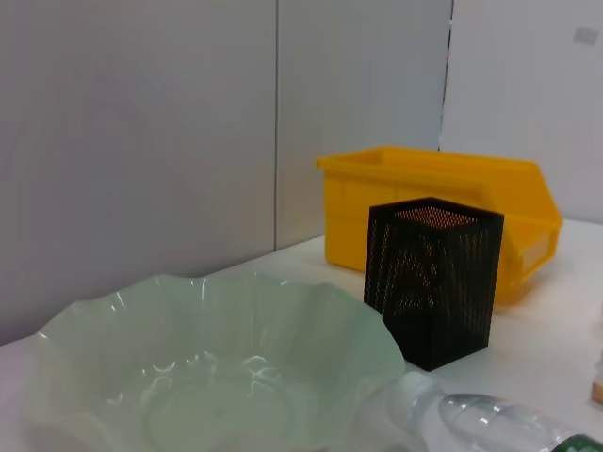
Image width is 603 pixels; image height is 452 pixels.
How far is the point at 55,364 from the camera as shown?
352 millimetres

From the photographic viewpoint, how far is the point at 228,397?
38.0cm

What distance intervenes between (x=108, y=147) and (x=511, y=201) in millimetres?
411

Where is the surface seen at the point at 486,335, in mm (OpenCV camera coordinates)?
(150, 84, 453)

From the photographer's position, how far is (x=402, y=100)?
0.847 m

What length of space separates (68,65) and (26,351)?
0.730ft

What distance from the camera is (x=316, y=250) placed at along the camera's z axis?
0.694 meters

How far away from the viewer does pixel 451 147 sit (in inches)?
37.93

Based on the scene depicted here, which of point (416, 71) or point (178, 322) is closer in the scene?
point (178, 322)

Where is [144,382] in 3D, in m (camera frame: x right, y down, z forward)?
(-0.102, 0.105, 0.391)

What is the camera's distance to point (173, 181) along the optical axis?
54.7 centimetres

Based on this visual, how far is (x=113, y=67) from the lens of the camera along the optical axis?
476 mm

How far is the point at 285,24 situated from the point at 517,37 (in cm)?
42.6

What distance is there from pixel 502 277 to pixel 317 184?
0.281m

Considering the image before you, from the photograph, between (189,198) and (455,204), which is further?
(189,198)

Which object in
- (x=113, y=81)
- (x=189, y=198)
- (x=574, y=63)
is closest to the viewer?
(x=113, y=81)

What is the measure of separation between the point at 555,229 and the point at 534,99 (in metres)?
0.358

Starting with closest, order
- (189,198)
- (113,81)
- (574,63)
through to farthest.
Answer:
(113,81)
(189,198)
(574,63)

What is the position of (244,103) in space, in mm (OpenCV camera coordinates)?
(-53, -131, 596)

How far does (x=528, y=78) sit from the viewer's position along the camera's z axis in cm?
86.8

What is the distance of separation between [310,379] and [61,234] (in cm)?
23.7

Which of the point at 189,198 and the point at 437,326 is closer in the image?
the point at 437,326

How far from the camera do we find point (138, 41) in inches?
19.26
